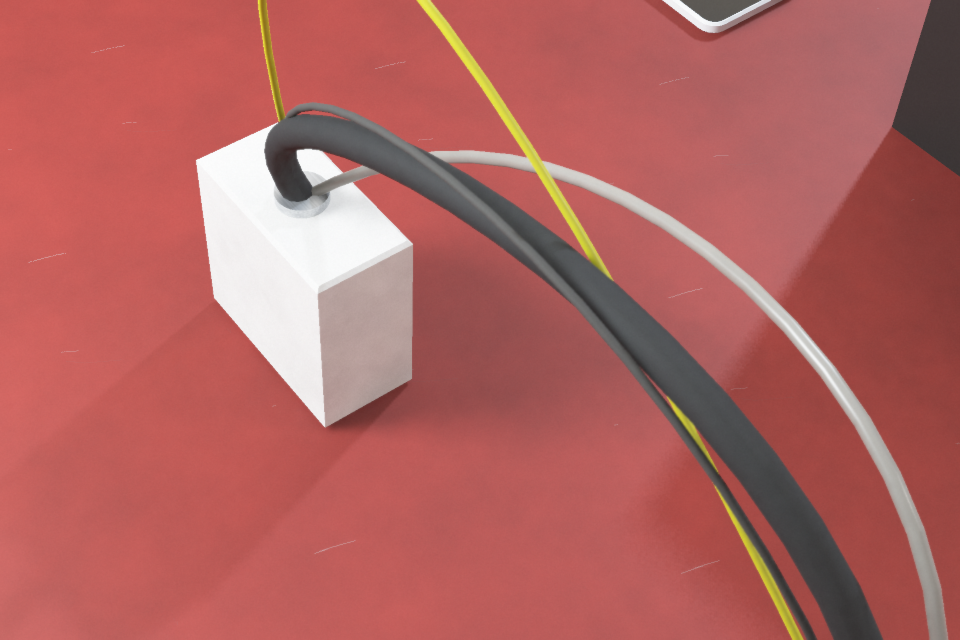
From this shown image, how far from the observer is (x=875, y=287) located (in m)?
0.844

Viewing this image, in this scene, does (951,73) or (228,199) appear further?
(951,73)

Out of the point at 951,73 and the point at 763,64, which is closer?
the point at 951,73

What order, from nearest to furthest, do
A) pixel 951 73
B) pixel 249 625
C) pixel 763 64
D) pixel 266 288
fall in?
1. pixel 249 625
2. pixel 266 288
3. pixel 951 73
4. pixel 763 64

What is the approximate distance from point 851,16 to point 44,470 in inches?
21.57

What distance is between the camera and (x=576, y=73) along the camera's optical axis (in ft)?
3.098

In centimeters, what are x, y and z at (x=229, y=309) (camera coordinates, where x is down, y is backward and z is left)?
(-0.5, -80.9, 12.4)

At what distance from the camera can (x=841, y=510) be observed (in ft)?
2.472

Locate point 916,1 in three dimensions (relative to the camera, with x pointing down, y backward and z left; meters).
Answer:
(-0.195, -0.999, -0.267)

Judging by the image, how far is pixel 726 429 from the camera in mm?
470

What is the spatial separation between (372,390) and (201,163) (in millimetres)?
133

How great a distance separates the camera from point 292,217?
72.4 cm

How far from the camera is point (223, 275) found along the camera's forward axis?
0.792 metres

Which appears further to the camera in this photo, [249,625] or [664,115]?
[664,115]

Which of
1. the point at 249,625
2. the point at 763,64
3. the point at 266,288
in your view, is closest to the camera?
the point at 249,625

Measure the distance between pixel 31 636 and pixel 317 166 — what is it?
0.241 meters

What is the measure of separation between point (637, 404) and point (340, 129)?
25.9cm

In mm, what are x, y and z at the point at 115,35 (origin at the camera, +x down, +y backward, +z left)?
(-166, -951, 212)

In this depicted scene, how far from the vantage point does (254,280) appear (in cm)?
75.7

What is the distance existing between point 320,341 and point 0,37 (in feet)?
1.150

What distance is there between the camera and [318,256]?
0.709 metres

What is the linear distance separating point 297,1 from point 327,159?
260 millimetres

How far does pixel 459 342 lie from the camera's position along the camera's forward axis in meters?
0.810
